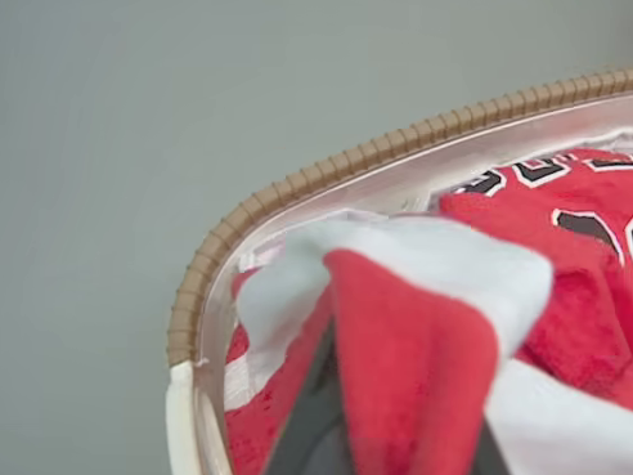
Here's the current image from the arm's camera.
### Where along the depth axis is the surface at [389, 126], counting from the camera? Roughly is fine.
About 44cm

### From the viewpoint of this shot, is the surface at [490, 25] under 60cm away? Answer yes or no.
Yes

### The surface at [333, 66]: less than 20cm from camera? Answer yes or no.
No

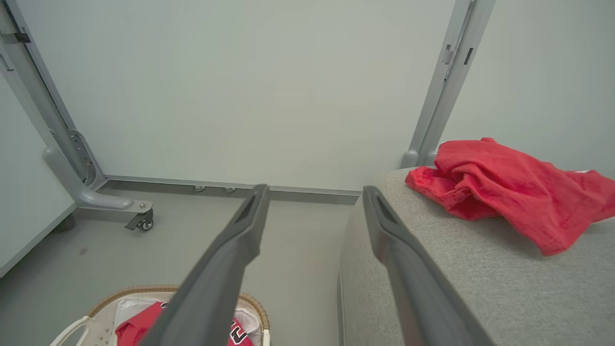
### Where along the depth axis is the surface at [68, 174], counting from the camera? Roughly is fine.
About 58cm

### From the viewpoint of this shot, is the surface at [358, 265] under 40cm away? Answer yes or no.
Yes

### The surface at [305, 240]: less than 30cm from camera? Answer yes or no.
No

